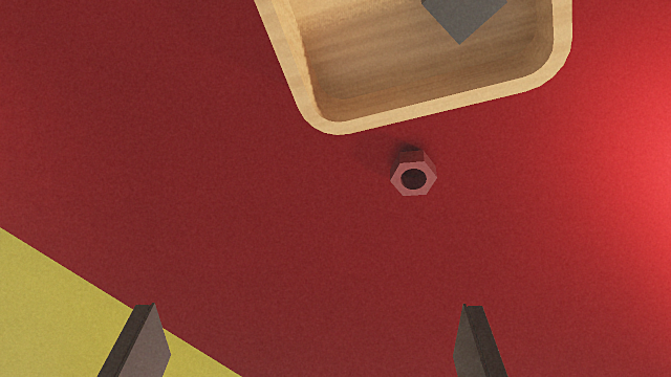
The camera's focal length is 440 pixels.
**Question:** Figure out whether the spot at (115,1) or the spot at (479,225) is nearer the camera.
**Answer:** the spot at (115,1)

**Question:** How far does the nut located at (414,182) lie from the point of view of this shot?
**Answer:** about 28.9 cm

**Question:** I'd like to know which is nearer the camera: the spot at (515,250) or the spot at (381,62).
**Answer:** the spot at (381,62)

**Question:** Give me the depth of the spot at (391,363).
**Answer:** about 42.5 cm

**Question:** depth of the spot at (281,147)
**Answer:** about 29.0 cm

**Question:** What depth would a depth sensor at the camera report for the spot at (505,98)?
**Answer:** about 25.5 cm

